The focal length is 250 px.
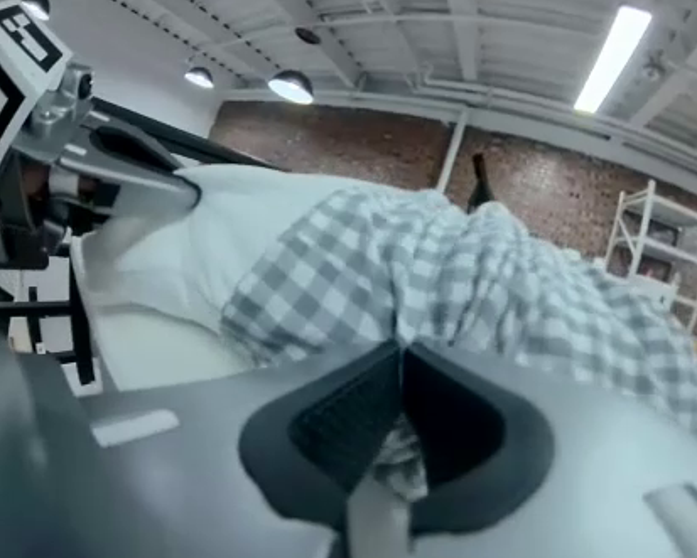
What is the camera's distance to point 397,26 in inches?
63.37

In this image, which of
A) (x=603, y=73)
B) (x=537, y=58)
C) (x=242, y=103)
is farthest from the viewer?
(x=242, y=103)

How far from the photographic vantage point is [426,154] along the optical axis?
2835mm

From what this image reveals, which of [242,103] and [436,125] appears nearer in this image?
[436,125]

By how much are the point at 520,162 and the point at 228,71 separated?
6125 mm

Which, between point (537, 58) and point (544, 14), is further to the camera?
point (537, 58)

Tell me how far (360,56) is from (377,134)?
3.808 ft

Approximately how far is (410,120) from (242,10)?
2.876 m

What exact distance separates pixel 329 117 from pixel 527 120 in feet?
9.545

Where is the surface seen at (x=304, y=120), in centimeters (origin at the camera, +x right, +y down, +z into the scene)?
(-84.0, -258.8, 377.4)

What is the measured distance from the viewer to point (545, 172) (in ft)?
6.956

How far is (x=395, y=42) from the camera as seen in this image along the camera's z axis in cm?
185.2

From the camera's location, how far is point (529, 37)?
1.238 meters

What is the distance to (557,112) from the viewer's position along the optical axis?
5.521ft

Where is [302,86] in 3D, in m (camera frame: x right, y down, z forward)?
(-0.569, -1.947, 2.205)

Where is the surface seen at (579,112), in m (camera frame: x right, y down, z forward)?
(2.336, -1.631, 1.544)

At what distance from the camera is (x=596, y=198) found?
1.861 meters

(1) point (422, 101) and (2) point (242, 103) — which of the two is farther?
(2) point (242, 103)

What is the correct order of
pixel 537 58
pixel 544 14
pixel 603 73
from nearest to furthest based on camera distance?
pixel 603 73, pixel 544 14, pixel 537 58

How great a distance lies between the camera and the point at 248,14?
7.536ft

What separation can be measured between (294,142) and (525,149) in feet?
11.608

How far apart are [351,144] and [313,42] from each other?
5.124ft

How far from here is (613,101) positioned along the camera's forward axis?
1323mm
